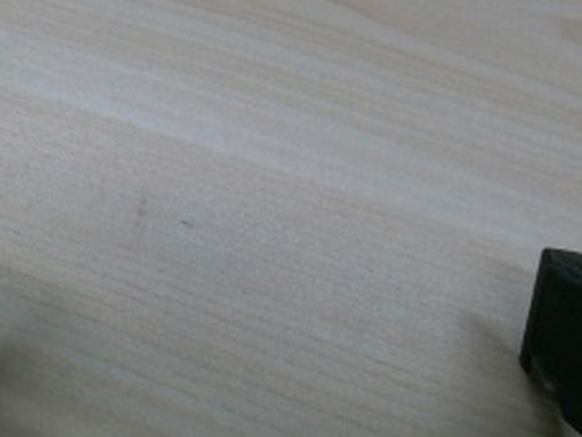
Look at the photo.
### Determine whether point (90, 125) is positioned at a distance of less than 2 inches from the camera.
No.

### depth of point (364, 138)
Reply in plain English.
The range from the camera to point (364, 138) is 4.9 inches.

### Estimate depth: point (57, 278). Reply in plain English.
In camera coordinates, point (57, 278) has a depth of 3.9 inches.

